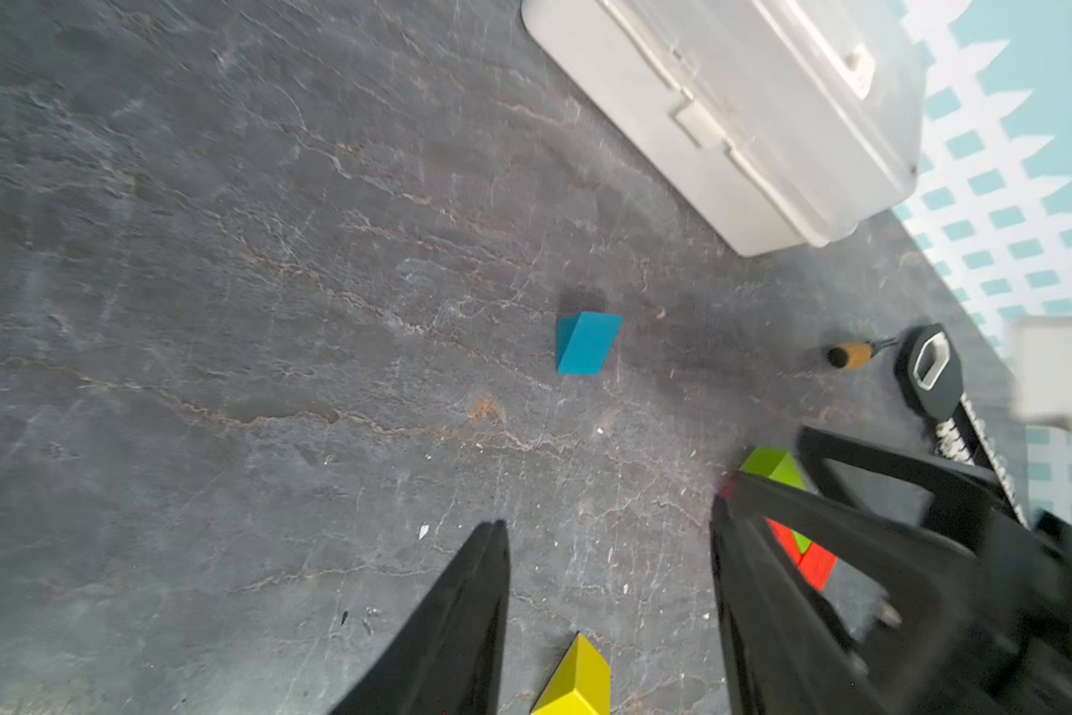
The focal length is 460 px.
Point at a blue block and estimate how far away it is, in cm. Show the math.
Pixel: (586, 334)
Endpoints: (586, 375), (589, 313)
Size in the image = √((589 - 586)² + (375 - 313)²) = 62 px
Physical size ≈ 3.7 cm
Distance from the camera = focal length · physical size / size in the image = 460 · 3.7 / 62 = 27.5 cm
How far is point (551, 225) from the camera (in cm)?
28.6
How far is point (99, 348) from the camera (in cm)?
16.6
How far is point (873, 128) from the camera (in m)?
0.265
